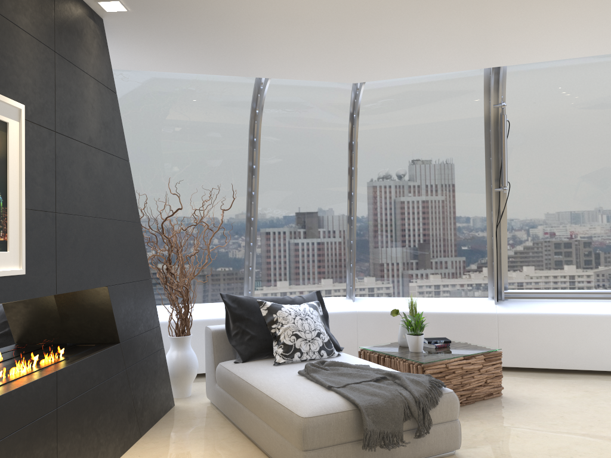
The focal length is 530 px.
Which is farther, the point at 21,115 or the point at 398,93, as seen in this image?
the point at 398,93

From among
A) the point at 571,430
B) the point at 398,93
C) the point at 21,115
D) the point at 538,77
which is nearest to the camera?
the point at 21,115

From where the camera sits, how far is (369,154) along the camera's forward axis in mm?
6184

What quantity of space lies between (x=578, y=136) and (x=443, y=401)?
356cm

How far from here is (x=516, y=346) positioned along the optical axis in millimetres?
5644

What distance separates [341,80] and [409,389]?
2820 mm

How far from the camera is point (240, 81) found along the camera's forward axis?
5478 millimetres

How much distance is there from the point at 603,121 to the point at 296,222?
3436 mm

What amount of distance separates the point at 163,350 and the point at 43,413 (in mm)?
1806

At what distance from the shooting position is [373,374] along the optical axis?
359cm

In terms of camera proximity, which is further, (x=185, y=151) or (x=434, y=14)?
(x=185, y=151)

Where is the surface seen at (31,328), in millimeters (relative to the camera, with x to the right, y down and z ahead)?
(-1661, 602, 3205)

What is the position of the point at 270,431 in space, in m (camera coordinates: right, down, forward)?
(-0.22, 1.30, 3.40)

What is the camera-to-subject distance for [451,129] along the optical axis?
587 cm

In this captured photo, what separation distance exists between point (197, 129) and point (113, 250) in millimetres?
2503

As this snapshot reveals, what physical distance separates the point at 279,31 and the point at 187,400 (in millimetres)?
3304

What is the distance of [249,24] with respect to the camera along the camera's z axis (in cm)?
358

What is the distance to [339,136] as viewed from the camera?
20.2 feet

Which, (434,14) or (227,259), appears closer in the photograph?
(434,14)

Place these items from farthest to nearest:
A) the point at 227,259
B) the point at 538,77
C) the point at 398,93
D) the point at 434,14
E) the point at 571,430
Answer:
the point at 227,259 → the point at 398,93 → the point at 538,77 → the point at 571,430 → the point at 434,14

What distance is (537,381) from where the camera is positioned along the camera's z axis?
5233mm

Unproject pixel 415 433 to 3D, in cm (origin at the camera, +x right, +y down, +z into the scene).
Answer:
(68, 126, 326)

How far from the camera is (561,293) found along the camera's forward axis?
19.1 ft
